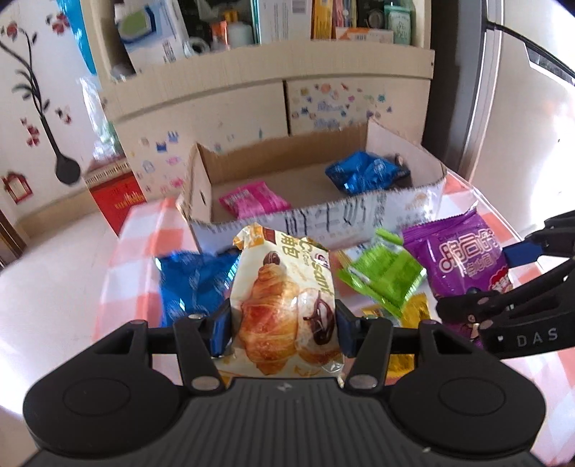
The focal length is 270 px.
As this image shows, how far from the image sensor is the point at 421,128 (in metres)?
0.43

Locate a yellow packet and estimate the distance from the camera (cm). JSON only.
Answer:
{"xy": [413, 312], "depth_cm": 20.9}

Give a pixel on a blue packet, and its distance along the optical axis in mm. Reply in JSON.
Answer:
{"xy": [193, 280], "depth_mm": 217}

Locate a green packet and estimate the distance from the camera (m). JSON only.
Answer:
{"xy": [384, 277], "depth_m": 0.225}

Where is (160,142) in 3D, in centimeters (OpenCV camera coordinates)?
(-18.9, -15.0, 35.7)

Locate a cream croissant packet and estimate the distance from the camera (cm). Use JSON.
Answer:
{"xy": [284, 287], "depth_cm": 12.8}

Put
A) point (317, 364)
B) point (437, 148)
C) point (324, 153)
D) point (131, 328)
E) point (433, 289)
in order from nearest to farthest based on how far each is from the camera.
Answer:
point (131, 328) < point (317, 364) < point (433, 289) < point (324, 153) < point (437, 148)

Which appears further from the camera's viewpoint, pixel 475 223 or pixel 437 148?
pixel 437 148

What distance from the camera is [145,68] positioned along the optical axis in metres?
0.29

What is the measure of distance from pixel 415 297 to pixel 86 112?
3.324ft

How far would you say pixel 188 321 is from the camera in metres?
0.09

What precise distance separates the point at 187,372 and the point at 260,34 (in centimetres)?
38.9

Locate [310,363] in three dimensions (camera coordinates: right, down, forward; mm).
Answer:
(12, 55, 111)

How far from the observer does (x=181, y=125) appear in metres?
0.35

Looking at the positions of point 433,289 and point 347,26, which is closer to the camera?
point 433,289

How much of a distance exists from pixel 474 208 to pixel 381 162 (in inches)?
6.26

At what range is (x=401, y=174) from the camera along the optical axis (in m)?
0.32

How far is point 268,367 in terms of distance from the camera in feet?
0.34

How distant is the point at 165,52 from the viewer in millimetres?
281

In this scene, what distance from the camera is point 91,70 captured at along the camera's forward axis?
0.49 metres

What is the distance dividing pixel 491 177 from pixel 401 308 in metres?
0.43
